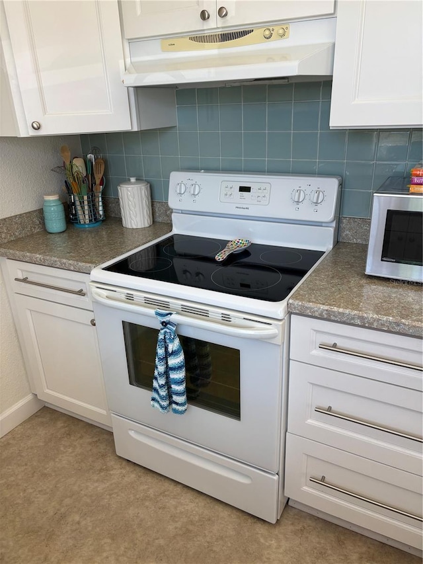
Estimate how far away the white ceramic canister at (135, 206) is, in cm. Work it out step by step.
Endpoints: (132, 177), (138, 228)
Real span ~ 24.3 cm
Span in the image = sqrt((138 - 132)**2 + (228 - 177)**2) = 51 px
Focal length ~ 430 px
Distance from the camera = focal length * real span / span in the image = 430 * 24.3 / 51 = 204.9 cm
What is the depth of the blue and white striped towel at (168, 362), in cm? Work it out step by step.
Endpoints: (171, 313), (167, 413)
Real span ~ 34.0 cm
Span in the image = sqrt((171 - 167)**2 + (413 - 313)**2) = 100 px
Distance from the camera = focal length * real span / span in the image = 430 * 34.0 / 100 = 146.2 cm
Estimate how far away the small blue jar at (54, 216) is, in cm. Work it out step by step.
Endpoints: (51, 195), (57, 233)
Real span ~ 18.4 cm
Span in the image = sqrt((57 - 51)**2 + (233 - 195)**2) = 38 px
Distance from the camera = focal length * real span / span in the image = 430 * 18.4 / 38 = 208.2 cm
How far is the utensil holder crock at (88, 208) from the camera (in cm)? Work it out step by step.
Endpoints: (68, 210), (103, 210)
Real span ~ 17.5 cm
Span in the image = 103 - 68 = 35 px
Distance from the camera = focal length * real span / span in the image = 430 * 17.5 / 35 = 215.0 cm
